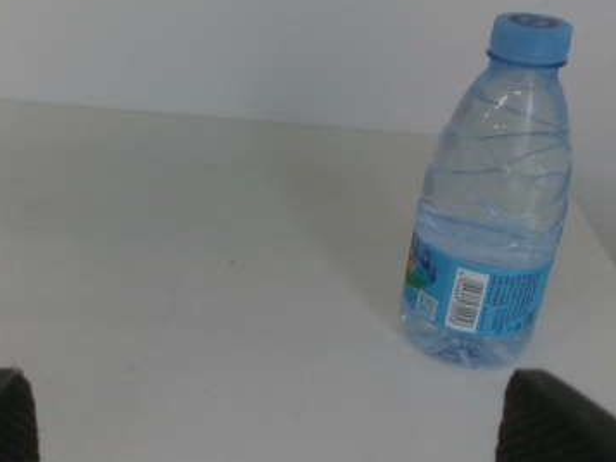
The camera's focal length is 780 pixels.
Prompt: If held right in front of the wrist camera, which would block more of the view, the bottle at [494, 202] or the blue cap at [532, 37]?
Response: The bottle.

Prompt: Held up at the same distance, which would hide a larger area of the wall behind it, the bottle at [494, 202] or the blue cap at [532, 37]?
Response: The bottle.

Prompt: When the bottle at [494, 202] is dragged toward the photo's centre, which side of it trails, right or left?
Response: Right.

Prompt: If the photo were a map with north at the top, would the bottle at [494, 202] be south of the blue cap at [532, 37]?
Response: Yes.

